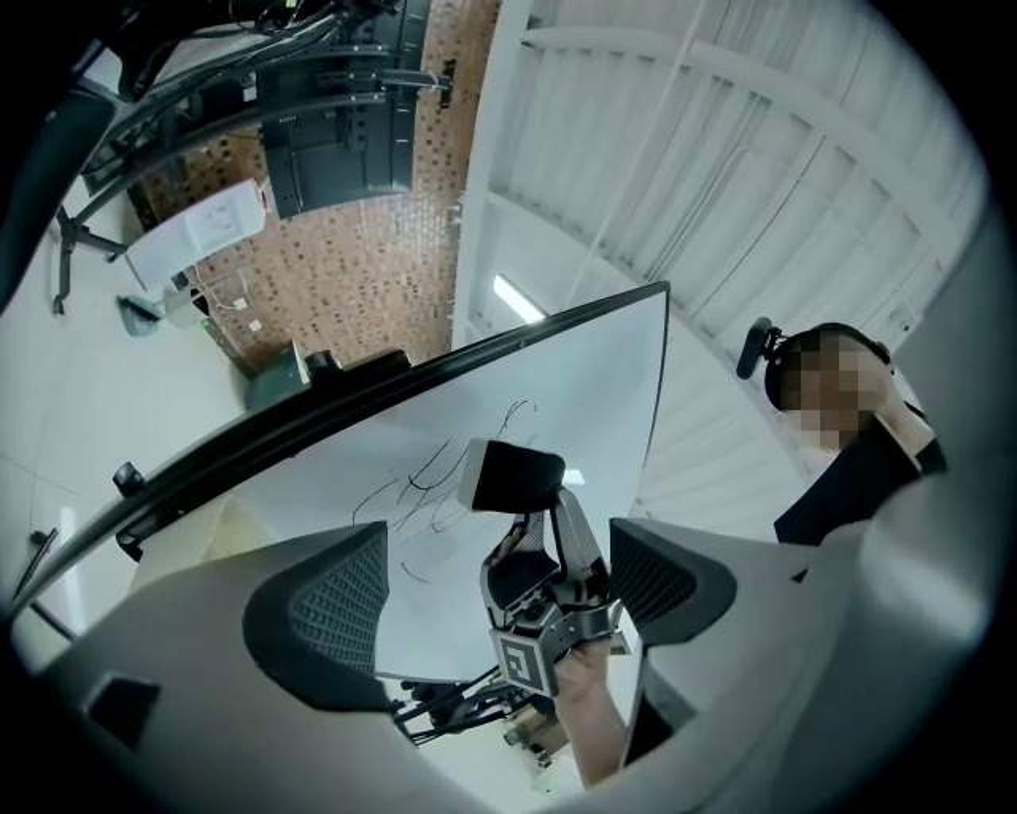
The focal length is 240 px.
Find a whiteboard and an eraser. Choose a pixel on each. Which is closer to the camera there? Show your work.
Whiteboard: pixel (475, 415), depth ≈ 23.3 cm
Eraser: pixel (517, 472), depth ≈ 17.5 cm
Compare the depths: 17.5 < 23.3
Answer: eraser
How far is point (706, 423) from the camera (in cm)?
153.0
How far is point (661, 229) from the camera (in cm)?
121.1
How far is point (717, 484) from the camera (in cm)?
159.9
